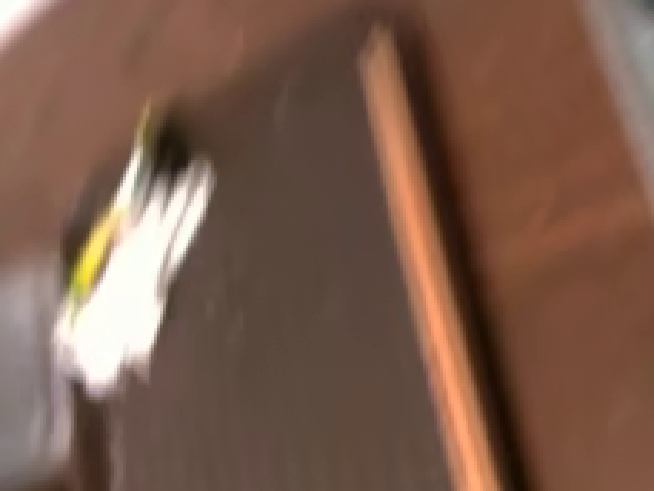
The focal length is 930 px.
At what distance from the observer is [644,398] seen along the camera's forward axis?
0.36m

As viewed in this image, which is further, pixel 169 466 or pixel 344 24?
pixel 169 466

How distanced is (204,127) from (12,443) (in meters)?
0.27

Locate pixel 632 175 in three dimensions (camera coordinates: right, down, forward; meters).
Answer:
(0.127, -0.029, 0.374)

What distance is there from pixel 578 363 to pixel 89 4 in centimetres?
46.6

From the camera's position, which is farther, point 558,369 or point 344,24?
point 344,24

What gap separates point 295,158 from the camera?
0.51 meters

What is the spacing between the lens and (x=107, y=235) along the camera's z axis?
0.59 m

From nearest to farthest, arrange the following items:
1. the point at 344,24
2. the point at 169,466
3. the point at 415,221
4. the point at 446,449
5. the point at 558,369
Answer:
the point at 558,369 < the point at 446,449 < the point at 415,221 < the point at 344,24 < the point at 169,466

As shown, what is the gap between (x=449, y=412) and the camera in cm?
41.5

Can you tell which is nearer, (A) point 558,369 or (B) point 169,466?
(A) point 558,369

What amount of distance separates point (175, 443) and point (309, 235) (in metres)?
0.15

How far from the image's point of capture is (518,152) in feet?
1.36

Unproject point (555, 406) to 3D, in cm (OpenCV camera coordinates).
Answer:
(9.7, 6.8, 38.6)

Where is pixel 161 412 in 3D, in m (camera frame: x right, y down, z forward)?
(-0.095, 0.098, 0.561)

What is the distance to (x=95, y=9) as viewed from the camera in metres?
0.68

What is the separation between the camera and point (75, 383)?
62.4cm

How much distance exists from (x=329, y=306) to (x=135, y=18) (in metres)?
0.28

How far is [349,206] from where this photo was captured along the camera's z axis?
1.568 feet

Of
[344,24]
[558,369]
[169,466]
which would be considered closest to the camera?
[558,369]

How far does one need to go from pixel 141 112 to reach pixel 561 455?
0.37 metres

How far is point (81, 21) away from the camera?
27.15 inches

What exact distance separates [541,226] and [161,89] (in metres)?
0.30
